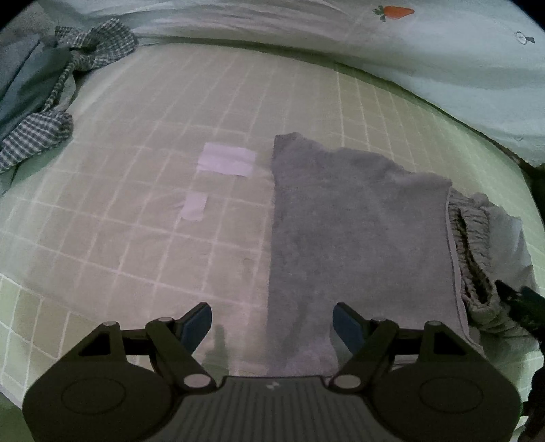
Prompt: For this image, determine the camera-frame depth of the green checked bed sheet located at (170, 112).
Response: 27.1 centimeters

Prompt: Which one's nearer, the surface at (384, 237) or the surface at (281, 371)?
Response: The surface at (281, 371)

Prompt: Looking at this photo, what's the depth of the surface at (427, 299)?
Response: 21.0 centimeters

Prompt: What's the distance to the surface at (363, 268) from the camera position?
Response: 20.9 centimeters

